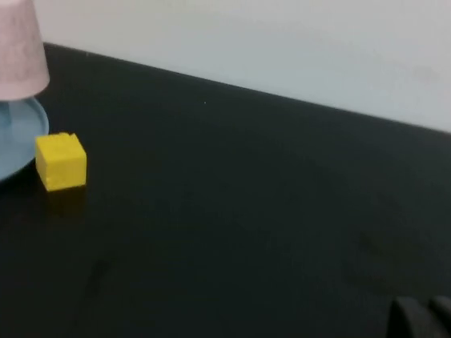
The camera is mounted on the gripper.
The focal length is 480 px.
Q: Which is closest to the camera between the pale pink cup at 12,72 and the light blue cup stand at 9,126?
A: The pale pink cup.
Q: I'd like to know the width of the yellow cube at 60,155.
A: That'd be about 4cm.
